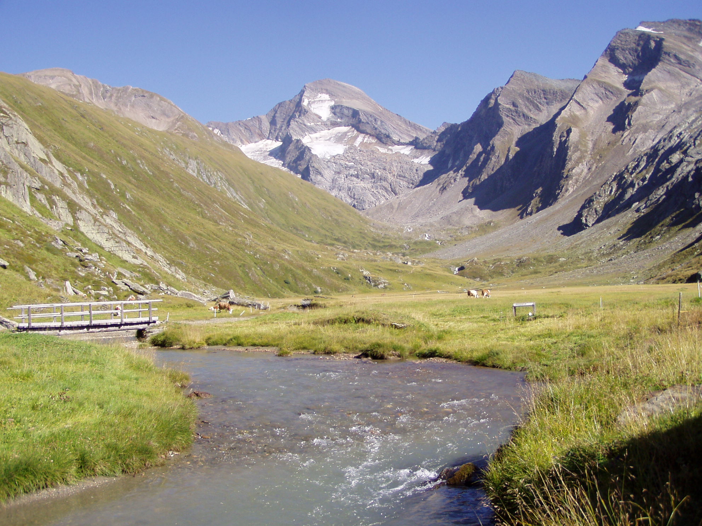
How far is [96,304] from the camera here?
121 ft

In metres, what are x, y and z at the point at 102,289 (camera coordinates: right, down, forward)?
(-34.05, 3.62, 68.38)

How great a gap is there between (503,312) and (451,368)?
20995mm

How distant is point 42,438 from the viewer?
1217 centimetres

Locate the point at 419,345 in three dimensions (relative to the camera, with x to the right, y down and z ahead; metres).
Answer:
(4.37, 5.32, 31.94)

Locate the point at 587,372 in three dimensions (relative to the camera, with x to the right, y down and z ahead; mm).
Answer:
(7813, 3624, 16438)

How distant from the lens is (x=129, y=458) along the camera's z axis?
12797 mm

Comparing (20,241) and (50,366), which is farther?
(20,241)

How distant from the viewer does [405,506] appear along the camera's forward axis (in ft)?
35.5

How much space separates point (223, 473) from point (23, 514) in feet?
14.2

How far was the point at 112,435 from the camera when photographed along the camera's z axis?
13.1 meters

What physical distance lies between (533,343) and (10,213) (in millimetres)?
74873

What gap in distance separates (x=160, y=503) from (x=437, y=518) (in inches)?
239

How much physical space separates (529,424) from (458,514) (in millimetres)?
2901

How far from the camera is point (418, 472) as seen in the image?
496 inches

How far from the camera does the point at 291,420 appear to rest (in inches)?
679

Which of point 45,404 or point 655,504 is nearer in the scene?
point 655,504

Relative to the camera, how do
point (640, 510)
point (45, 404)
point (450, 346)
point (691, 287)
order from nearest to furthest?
point (640, 510)
point (45, 404)
point (450, 346)
point (691, 287)

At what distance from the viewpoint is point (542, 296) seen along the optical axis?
65.8 metres

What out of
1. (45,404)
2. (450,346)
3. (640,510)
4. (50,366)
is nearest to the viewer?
(640,510)

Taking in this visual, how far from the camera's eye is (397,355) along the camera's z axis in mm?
31203

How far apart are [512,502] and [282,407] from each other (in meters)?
11.2

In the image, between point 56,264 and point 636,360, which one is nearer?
point 636,360
